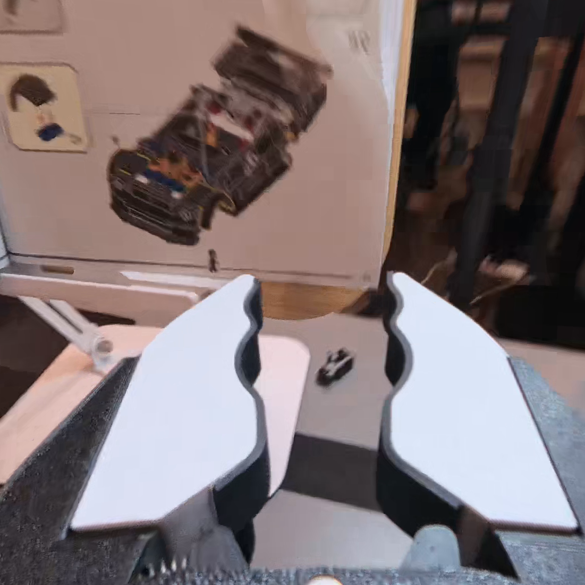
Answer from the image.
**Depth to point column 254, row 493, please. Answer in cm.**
Roughly 7.2 centimeters.

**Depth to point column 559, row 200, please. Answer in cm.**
Roughly 215.2 centimeters.

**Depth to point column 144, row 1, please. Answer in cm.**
Roughly 17.5 centimeters.

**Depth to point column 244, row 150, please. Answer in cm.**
Roughly 18.2 centimeters.

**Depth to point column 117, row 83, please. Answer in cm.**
Roughly 18.9 centimeters.

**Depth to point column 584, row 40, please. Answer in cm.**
Roughly 127.2 centimeters.

